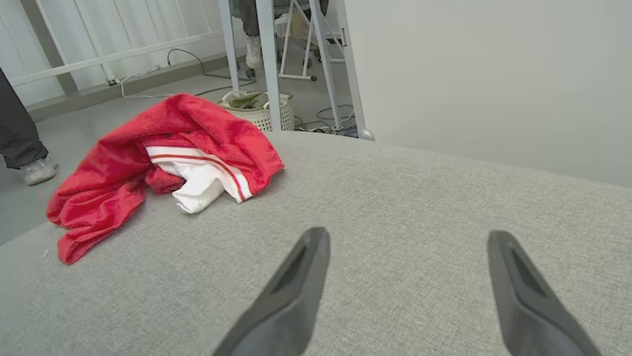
Operator: Checking: how far is the spot at column 194, row 101 from the spot at column 620, row 203 (cm)?
Robot: Best guess: 43.0 cm.
Operator: Of the spot at column 80, row 66 and the spot at column 109, row 352, which lies nearer to the camera?
Robot: The spot at column 109, row 352 is nearer the lens.
Operator: How far back from the lens is the spot at column 529, row 149 (cm)?
Robot: Somewhere near 58.5 cm.
Operator: Could you estimate how far the spot at column 63, row 76 is from the camera (cm)?
Robot: It's 277.0 cm away.
Operator: What's the distance from my viewpoint to the spot at column 194, row 101 (cm)?
Robot: 46.5 cm or so.
